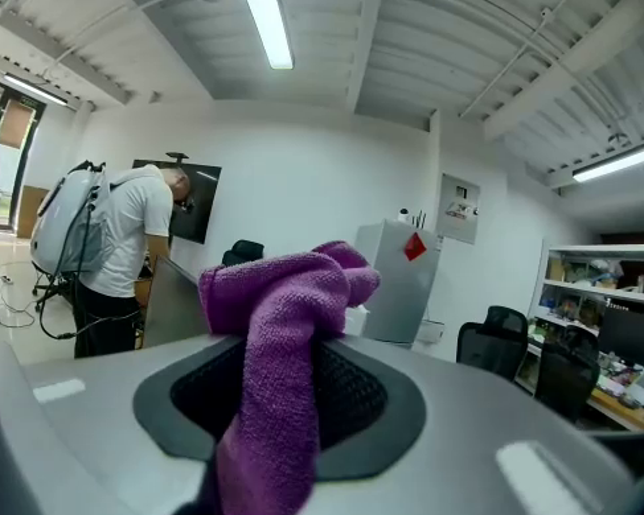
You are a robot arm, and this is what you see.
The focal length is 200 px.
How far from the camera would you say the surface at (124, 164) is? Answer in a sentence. From the lens, the surface at (124, 164) is about 5.3 feet away.
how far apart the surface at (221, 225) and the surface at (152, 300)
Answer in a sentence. The distance separating the surface at (221, 225) and the surface at (152, 300) is roughly 5.7 feet.
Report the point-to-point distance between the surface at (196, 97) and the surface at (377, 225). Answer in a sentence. The surface at (377, 225) lies at a distance from the surface at (196, 97) of about 8.3 feet.
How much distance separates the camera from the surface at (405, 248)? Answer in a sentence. The camera's distance to the surface at (405, 248) comes out to 4.2 feet.
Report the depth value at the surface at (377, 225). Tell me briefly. The surface at (377, 225) sits 4.5 feet from the camera.
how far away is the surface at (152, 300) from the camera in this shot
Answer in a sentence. Looking through the camera, the surface at (152, 300) is about 0.7 feet away.
